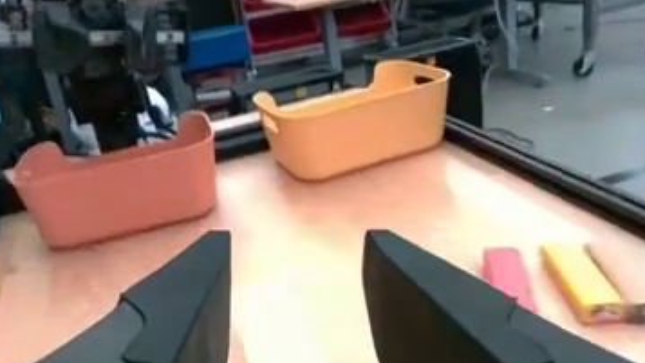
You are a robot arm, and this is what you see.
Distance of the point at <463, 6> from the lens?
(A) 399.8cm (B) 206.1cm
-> (A) 399.8cm
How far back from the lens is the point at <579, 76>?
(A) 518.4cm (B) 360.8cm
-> (B) 360.8cm
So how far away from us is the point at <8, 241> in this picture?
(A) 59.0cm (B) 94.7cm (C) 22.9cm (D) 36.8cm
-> (A) 59.0cm
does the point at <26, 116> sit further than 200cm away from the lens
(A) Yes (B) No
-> (A) Yes
